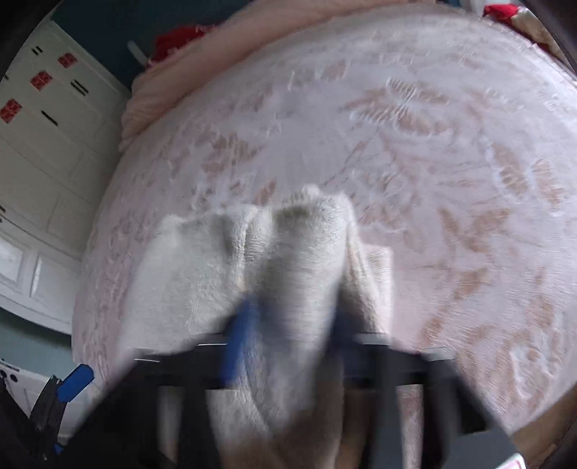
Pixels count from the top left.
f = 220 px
Q: Not the pixel distance, the real one: how far is the garment located at (289, 274) from the surface at (308, 342)?
1. 4.2 cm
2. 2.6 cm
A: 1
Q: Not the pixel distance, the real one: how far is the surface at (297, 321) from the surface at (408, 156)?
1. 17.7 cm
2. 10.3 cm
3. 6.0 cm
A: 1
Q: Not the pixel distance, the real one: how far is the surface at (365, 360) from the surface at (212, 196)?
1. 115.6 cm
2. 55.9 cm
3. 27.0 cm
4. 13.1 cm
A: 3
Q: Not the pixel distance, the real one: how far is the surface at (242, 232) from the surface at (203, 156)?
1. 63.1 cm
2. 16.1 cm
3. 25.4 cm
4. 40.0 cm
A: 3
